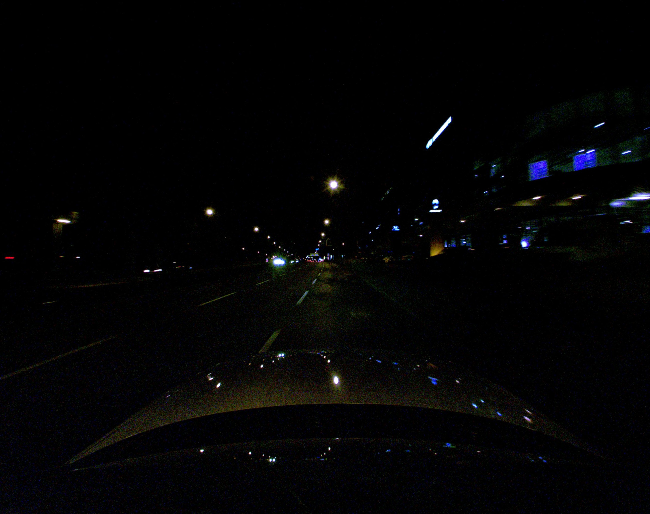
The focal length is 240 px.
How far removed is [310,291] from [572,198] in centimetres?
2547

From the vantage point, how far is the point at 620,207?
25920 mm

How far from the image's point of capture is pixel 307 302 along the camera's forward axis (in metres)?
8.20

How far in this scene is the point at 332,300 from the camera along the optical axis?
28.3 ft

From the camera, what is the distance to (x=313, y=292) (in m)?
10.5

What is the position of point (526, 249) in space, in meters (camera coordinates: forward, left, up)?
(11.44, -9.29, 0.28)

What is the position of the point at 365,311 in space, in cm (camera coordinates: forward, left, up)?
(669, -98, -152)

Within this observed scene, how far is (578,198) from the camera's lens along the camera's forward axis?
21.7 metres

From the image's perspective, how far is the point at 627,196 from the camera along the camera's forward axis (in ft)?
70.4

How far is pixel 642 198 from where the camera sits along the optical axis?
22415 mm

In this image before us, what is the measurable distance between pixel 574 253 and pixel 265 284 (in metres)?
14.4

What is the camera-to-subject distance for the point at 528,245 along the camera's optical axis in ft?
38.5

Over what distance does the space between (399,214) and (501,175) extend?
1726 cm

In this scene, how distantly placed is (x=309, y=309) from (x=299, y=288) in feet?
16.0

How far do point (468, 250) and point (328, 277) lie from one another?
12.6m

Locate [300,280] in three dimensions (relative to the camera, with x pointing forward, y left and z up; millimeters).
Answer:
(15984, 1900, -1604)

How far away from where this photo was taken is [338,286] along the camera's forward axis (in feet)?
39.7
